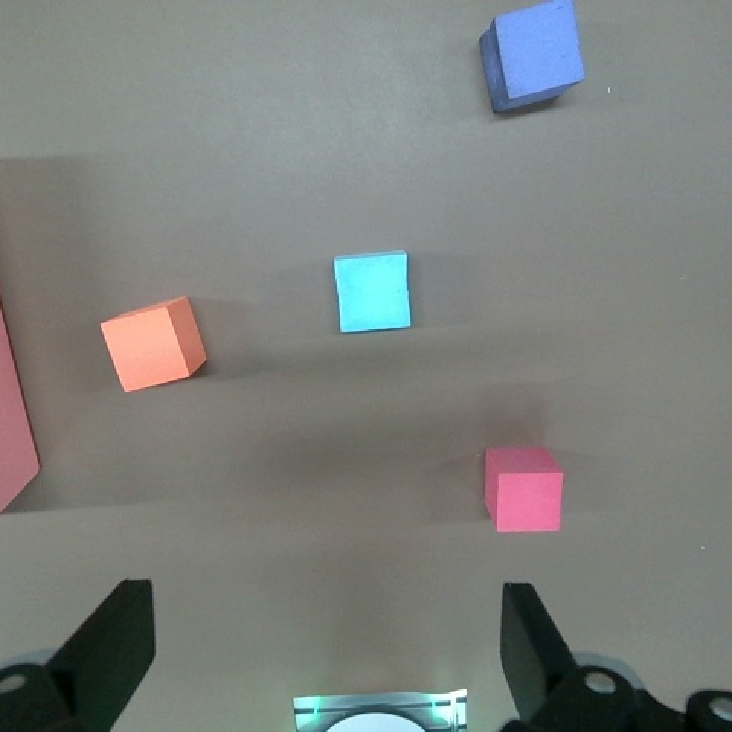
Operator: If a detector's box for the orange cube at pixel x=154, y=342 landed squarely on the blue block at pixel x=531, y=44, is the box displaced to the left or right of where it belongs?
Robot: right
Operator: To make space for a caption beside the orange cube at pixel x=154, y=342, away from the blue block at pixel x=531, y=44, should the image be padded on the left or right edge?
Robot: left
